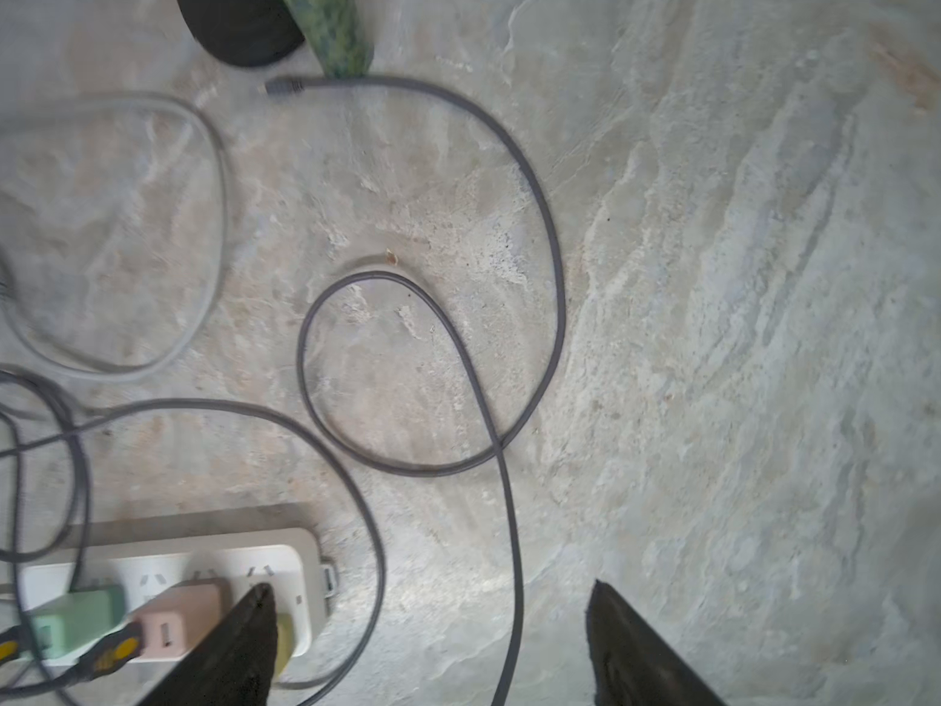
Switching this landscape shot to portrait by rotating it 90 degrees to the right, is the green charger at (81, 616) above or below the white power strip at (275, 557)?
=> above
If the white power strip at (275, 557) is going to bump into the green charger at (81, 616) by moving sideways, it has to move which way in the picture, left or right?
=> left
